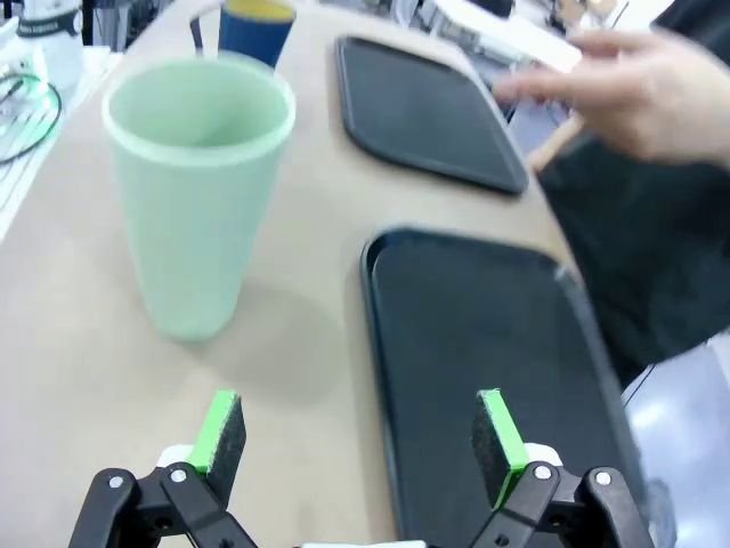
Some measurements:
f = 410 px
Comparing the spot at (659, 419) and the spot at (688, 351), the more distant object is the spot at (659, 419).
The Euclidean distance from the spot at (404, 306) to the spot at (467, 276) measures 8.3cm.
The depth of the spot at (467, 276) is 38.1cm.
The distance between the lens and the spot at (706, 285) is 35.3cm.
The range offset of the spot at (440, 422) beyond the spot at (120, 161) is 14.8cm.
